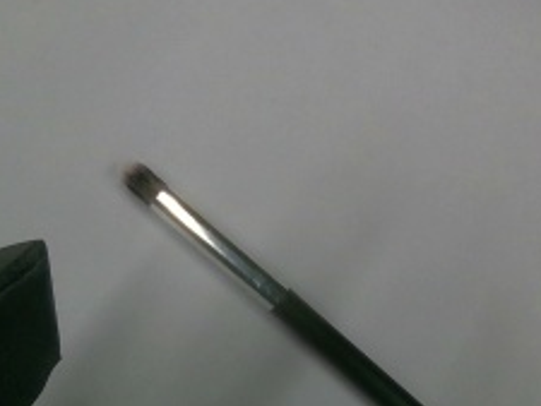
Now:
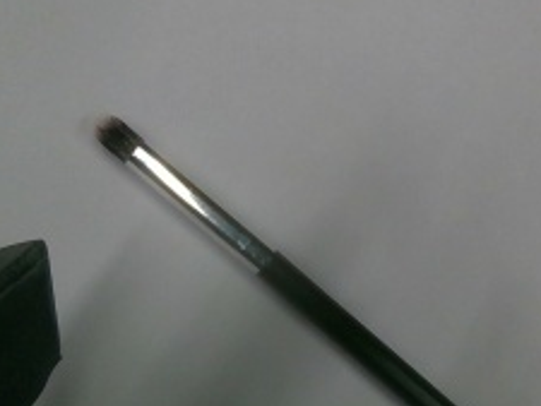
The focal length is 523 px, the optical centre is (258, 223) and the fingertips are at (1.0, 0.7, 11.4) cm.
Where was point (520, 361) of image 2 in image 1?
[516, 372]
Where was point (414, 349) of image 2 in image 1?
[414, 372]
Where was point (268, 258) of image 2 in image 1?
[281, 295]
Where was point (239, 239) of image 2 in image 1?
[254, 277]
